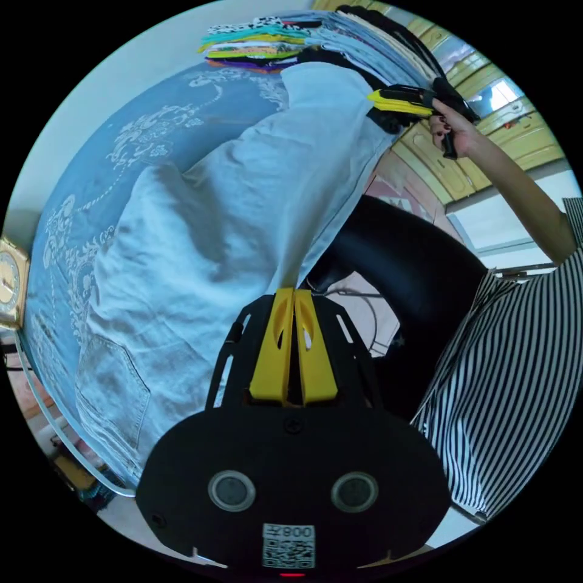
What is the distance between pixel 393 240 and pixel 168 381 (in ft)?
1.555

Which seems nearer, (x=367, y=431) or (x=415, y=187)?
(x=367, y=431)

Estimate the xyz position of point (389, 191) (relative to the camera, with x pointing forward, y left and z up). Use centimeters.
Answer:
(112.6, -79.2, 88.3)

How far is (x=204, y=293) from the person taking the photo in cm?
24.7

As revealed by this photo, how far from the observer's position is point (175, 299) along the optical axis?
24.2 cm

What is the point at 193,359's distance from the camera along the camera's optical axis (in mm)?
247

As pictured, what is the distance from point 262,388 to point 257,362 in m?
0.014

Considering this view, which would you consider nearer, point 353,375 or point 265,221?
point 353,375

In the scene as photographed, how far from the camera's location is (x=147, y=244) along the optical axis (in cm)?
21.0

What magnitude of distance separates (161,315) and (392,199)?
159.9 cm

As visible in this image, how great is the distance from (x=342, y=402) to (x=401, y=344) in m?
0.342

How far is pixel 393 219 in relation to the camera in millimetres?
268

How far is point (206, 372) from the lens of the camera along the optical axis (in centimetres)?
25.1

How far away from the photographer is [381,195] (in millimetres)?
1098

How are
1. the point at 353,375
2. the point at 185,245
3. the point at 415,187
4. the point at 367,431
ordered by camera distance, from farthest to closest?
the point at 415,187, the point at 185,245, the point at 353,375, the point at 367,431

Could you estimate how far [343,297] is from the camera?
3.434 ft

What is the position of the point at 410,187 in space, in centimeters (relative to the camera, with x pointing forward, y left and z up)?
(119.4, -110.0, 104.2)

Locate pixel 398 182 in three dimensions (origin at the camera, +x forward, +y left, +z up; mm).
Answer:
(1160, -936, 1040)

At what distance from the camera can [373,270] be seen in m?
0.300

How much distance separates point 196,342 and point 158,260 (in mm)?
150

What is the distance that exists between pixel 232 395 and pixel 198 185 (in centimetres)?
34.1

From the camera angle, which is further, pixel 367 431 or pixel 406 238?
pixel 406 238

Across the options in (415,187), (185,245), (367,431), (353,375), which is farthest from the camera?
(415,187)
